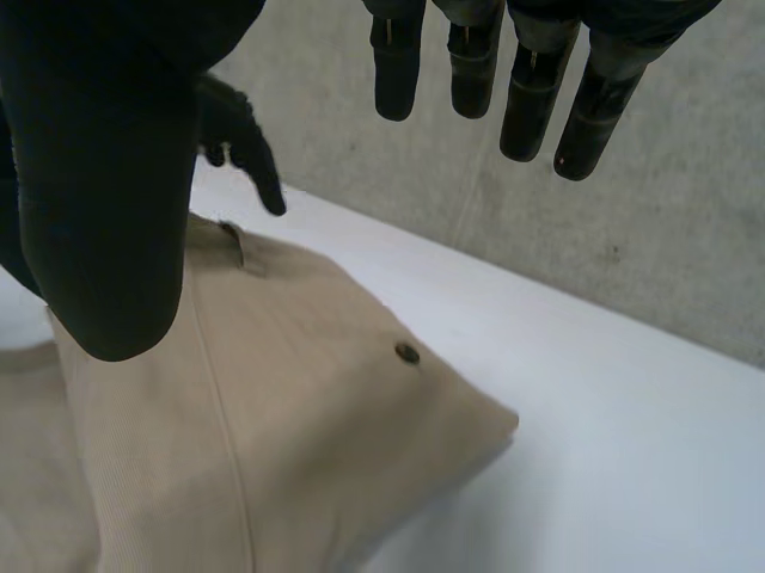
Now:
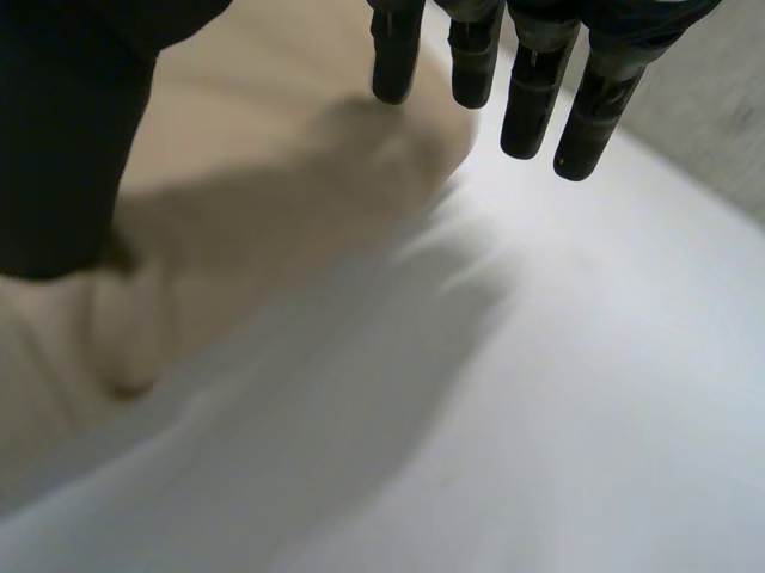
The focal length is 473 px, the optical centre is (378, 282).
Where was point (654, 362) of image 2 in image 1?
[572, 488]
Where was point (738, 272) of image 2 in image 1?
[643, 383]
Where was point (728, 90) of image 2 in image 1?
[594, 236]
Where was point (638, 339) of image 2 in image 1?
[557, 471]
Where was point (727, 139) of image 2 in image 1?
[609, 270]
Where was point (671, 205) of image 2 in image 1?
[579, 338]
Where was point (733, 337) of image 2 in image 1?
[641, 445]
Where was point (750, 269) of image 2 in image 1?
[654, 376]
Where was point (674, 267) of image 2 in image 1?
[585, 396]
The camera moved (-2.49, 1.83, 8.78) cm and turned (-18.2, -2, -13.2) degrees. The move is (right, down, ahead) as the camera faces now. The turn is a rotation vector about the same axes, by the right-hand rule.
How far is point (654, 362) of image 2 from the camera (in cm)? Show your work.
Same point in image 1: (572, 488)
Lens distortion: small
Without the rotation = (572, 488) rotated by (18.2, 2, 13.2) degrees = (541, 365)
Disparity in x = 541 - 654 = -113 px
Pixels from centre = 541 - 378 = 163 px
Depth = (focal length × move right - pixels from centre × move ahead) / disparity = (473 × (-2.49) - 163 × 8.78) / (-113) = (-1177.77 - 1431.14) / (-113) = -2608.91 / (-113) = 23.1 cm
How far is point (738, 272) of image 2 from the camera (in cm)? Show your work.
Same point in image 1: (643, 383)
Lens distortion: small
Without the rotation = (643, 383) rotated by (18.2, 2, 13.2) degrees = (642, 292)
Disparity in x = 642 - 738 = -96 px
Pixels from centre = 642 - 378 = 264 px
Depth = (focal length × move right - pixels from centre × move ahead) / disparity = (473 × (-2.49) - 264 × 8.78) / (-96) = (-1177.77 - 2317.92) / (-96) = -3495.69 / (-96) = 36.4 cm
